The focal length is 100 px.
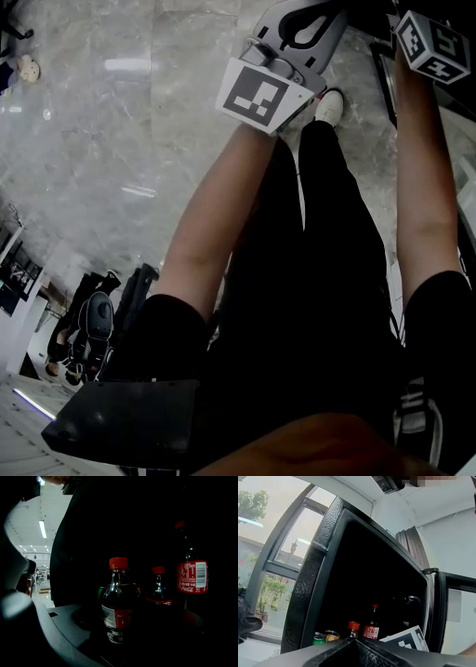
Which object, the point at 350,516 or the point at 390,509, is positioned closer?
the point at 350,516

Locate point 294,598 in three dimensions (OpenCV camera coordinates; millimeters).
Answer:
(-68, 27, 93)

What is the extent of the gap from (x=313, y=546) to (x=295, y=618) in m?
0.086

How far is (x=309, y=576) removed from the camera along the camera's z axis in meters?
0.106

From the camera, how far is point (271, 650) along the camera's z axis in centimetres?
44.4

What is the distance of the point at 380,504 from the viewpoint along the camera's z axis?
136.8 centimetres

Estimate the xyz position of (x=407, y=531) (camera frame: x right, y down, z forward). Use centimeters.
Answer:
(53.2, -44.7, 98.7)

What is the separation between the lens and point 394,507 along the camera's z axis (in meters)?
1.506

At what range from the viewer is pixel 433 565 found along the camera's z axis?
75.6 cm

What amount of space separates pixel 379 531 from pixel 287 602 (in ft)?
3.118

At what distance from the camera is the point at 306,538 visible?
95.6 cm

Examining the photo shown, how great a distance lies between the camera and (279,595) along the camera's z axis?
0.729 metres

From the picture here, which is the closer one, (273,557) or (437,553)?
(273,557)

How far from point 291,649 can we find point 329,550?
131 millimetres

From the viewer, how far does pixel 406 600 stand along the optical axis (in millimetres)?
298

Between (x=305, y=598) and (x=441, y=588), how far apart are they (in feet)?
1.148

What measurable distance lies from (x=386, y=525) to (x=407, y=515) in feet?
3.080

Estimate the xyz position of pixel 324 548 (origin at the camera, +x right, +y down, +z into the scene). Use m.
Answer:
(-0.041, -0.030, 0.122)

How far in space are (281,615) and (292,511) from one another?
104.5cm

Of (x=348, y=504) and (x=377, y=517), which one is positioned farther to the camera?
(x=377, y=517)

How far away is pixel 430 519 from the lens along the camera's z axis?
1.609 m

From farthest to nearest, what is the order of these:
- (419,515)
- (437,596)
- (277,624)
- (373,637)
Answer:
(419,515)
(277,624)
(373,637)
(437,596)

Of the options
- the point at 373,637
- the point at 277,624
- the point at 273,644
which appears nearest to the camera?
the point at 373,637
